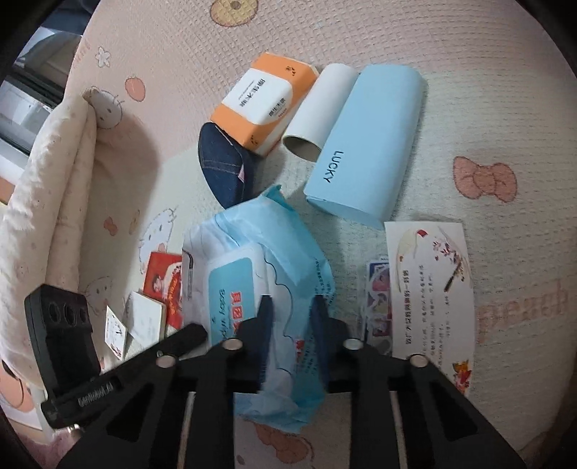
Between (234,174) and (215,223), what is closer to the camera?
(215,223)

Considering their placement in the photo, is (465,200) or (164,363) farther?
(465,200)

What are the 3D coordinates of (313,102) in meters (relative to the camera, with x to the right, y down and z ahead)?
(0.018, -0.112, 0.150)

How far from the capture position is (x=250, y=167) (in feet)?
0.60

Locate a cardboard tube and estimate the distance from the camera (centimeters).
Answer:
(317, 112), 14.6 centimeters

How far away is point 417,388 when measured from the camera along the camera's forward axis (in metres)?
0.05

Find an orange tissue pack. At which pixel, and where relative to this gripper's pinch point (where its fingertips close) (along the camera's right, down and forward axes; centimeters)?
(263, 103), offset (-2.5, -16.6, 4.7)

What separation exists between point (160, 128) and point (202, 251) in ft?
1.19

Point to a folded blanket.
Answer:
[51, 202]

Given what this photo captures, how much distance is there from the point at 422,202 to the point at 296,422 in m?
0.15

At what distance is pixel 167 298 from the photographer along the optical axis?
0.793 feet

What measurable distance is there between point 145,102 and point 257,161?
325 millimetres

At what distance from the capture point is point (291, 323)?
0.11m

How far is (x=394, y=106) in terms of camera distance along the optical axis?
120mm

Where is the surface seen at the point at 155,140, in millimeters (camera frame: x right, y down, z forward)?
(-291, -221, 379)

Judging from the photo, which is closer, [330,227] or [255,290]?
[255,290]

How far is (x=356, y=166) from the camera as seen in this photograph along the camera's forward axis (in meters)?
0.12

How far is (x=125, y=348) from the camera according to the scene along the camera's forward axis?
28.0 cm

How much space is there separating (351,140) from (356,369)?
5.07 inches

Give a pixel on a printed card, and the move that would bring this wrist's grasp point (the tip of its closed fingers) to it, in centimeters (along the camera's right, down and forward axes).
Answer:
[429,292], offset (7.4, -1.0, -2.9)

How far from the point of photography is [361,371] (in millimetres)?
64
